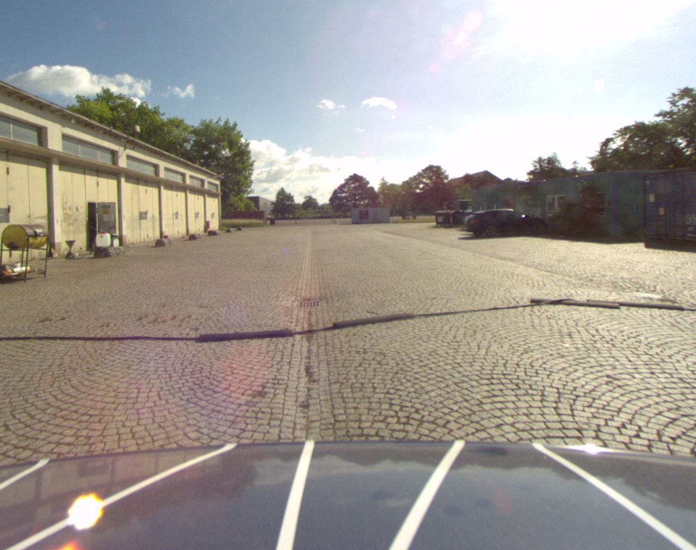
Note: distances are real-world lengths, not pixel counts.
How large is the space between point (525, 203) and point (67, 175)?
25.3m

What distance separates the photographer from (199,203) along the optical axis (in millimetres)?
36617

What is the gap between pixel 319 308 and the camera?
8.55 metres

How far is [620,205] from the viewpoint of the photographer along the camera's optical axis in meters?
21.0

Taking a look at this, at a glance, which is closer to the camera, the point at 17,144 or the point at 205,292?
the point at 205,292

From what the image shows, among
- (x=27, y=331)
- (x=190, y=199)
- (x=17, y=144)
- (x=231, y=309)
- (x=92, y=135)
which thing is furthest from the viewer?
(x=190, y=199)

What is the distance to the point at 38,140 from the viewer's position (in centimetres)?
1470

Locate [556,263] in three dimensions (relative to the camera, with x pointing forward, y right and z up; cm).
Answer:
(1397, 615, 44)

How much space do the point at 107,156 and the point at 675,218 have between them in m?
23.9

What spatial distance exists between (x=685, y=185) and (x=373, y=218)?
56.5 m

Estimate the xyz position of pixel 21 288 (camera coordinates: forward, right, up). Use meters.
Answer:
(9.69, -7.57, -0.30)

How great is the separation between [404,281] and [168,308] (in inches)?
216

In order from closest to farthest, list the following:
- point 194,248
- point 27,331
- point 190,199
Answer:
point 27,331 < point 194,248 < point 190,199

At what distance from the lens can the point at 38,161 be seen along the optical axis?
574 inches

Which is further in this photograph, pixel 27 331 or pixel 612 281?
pixel 612 281

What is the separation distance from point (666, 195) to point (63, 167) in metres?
23.2

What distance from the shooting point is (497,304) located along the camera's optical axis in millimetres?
8138

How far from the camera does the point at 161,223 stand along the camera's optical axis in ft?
89.4

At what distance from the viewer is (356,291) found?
9774mm

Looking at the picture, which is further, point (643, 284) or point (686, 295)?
point (643, 284)

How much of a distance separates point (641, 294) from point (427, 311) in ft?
14.8

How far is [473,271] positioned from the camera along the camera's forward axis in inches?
483

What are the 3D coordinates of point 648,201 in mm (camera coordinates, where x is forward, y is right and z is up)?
(18577, 11808, 3054)
